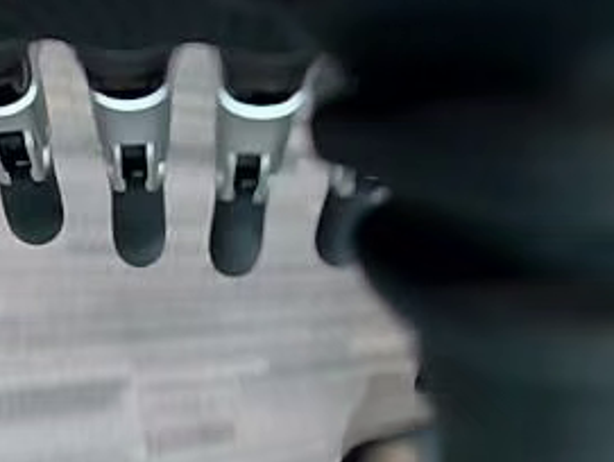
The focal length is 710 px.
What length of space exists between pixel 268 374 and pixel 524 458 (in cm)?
73.6

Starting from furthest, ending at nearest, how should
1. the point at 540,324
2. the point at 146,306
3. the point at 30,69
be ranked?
the point at 146,306 → the point at 30,69 → the point at 540,324

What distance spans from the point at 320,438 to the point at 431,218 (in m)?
0.769

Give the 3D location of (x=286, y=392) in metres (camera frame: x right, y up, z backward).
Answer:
(-0.023, -0.184, -0.791)

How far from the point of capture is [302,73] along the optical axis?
137 mm

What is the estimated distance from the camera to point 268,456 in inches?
29.29

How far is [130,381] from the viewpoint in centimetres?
68.0

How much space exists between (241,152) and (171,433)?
578 millimetres

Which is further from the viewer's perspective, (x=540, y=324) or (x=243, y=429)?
(x=243, y=429)

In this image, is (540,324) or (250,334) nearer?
(540,324)

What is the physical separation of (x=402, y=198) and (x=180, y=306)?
699mm

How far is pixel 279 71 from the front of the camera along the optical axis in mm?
135

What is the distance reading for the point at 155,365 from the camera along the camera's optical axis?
0.702m

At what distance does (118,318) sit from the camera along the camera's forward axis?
699 millimetres

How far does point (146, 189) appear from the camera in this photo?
18.4 centimetres

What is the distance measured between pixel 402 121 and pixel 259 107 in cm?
9.1

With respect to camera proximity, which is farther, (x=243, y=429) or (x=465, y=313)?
(x=243, y=429)

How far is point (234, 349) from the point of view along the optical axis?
2.522ft

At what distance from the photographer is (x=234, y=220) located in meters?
0.184

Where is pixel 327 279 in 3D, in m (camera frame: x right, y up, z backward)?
(0.025, -0.062, -0.895)

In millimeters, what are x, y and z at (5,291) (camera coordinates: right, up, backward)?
(-279, -55, -639)

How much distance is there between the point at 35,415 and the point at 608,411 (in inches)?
24.95

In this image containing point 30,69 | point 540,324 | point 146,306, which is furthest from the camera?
point 146,306
